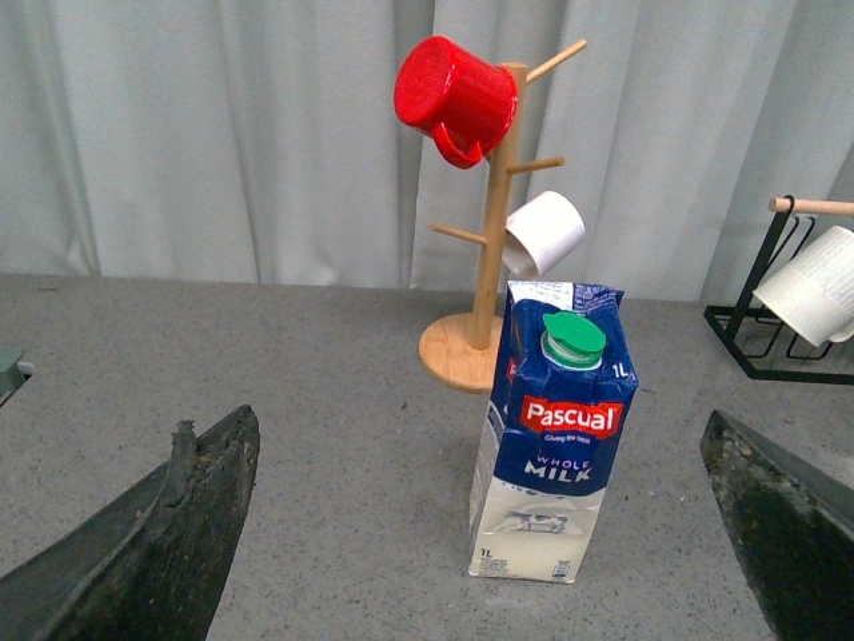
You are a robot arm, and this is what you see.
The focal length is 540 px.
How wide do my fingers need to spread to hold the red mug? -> Approx. 9.5 centimeters
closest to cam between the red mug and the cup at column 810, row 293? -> The red mug
